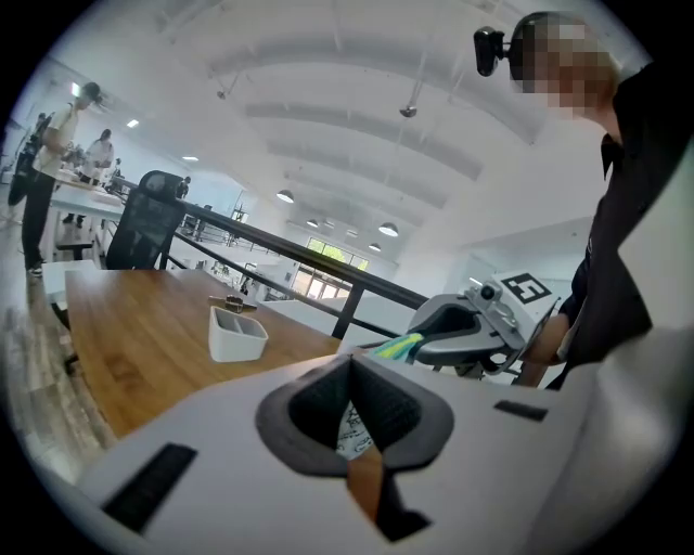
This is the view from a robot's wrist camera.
What's the distance to the spot at pixel (333, 183) from the camera position? 4.68 m
I'd like to know the distance between the spot at pixel (390, 153) and the spot at pixel (232, 159). 3.86 m
What's the as-the-crow-flies distance from the spot at pixel (401, 166) to the spot at pixel (312, 162)? 2.55 m
depth from camera for the spot at pixel (401, 166) 3.22 m
